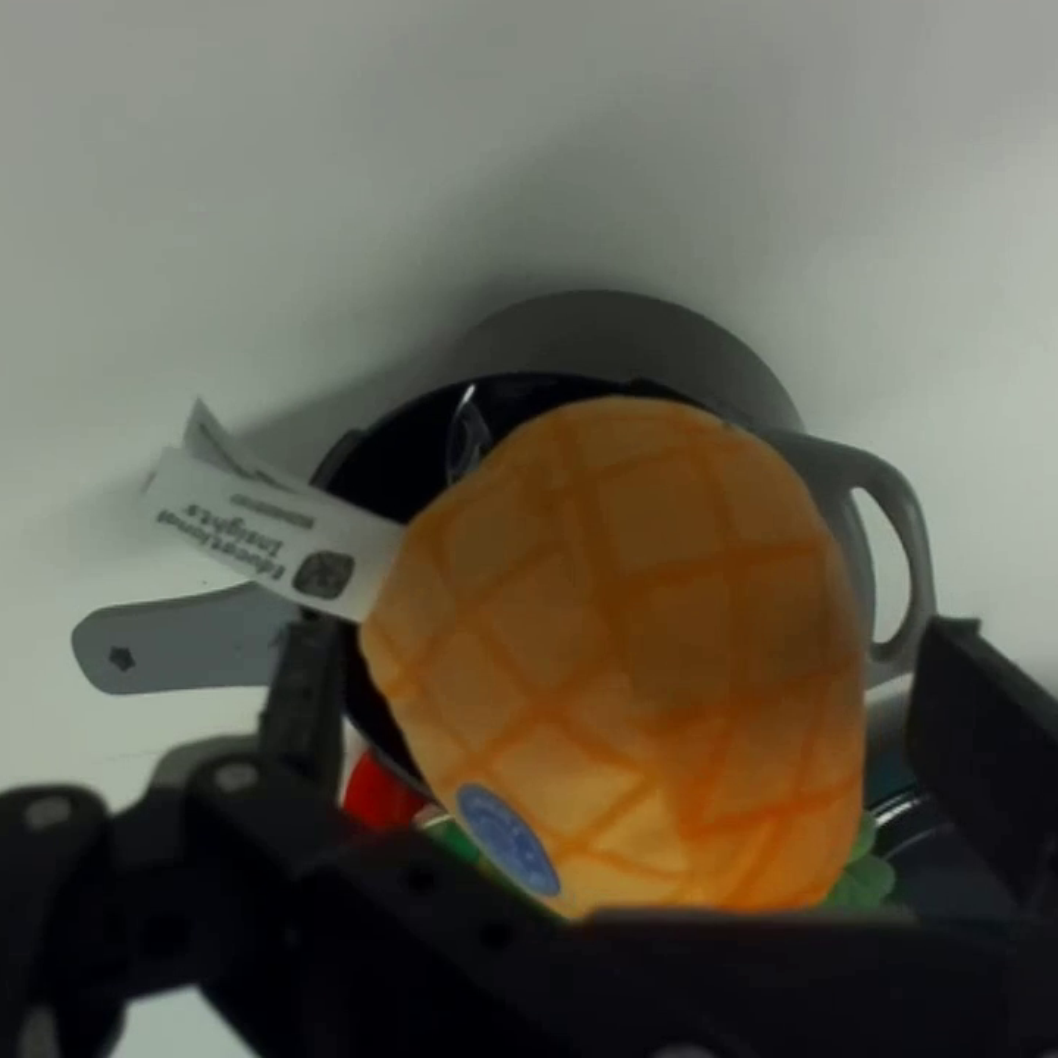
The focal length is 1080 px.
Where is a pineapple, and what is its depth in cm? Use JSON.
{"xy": [644, 587], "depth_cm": 15.3}
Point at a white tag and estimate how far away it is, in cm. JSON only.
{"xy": [276, 535], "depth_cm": 17.6}
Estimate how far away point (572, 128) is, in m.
0.268
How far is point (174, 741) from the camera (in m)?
0.361
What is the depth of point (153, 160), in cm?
29.3
